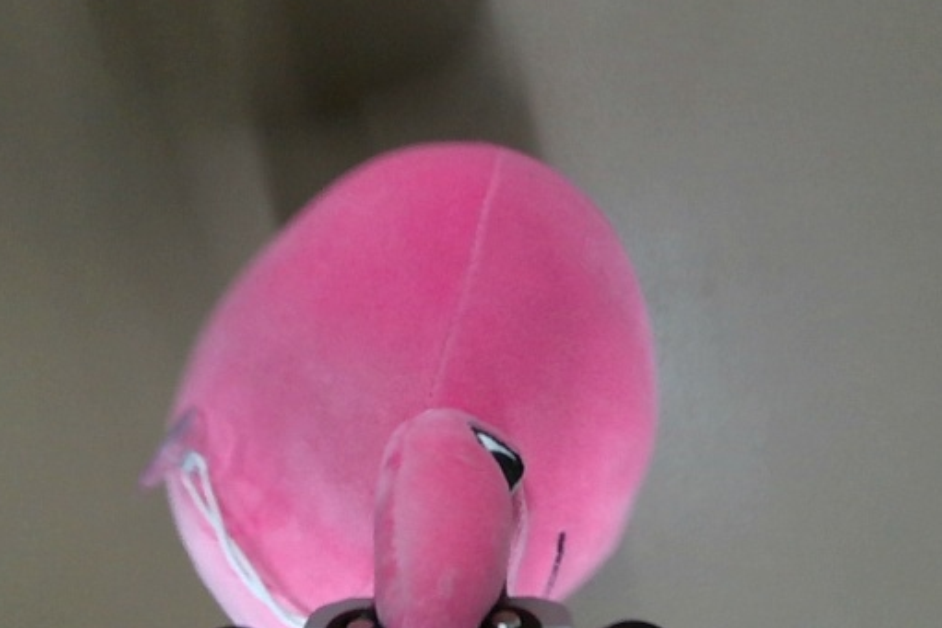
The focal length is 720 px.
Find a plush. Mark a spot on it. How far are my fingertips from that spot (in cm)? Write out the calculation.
Where the fingertips would meet: pixel (449, 566), depth ≈ 16.4 cm
Plush: pixel (415, 404), depth ≈ 16.0 cm
Ahead = object depth − fingertip depth = 16.0 − 16.4 = -0.4 cm
Right of the fingertips ≈ -0.7 cm
Down from the fingertips ≈ -3.8 cm
Straight-line distance = √(ahead² + right² + down²) = √((-0.4)² + (-0.7)² + (-3.8)²) = 3.9 cm
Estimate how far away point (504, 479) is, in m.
0.141
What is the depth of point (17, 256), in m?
0.496
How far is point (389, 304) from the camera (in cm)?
17.1
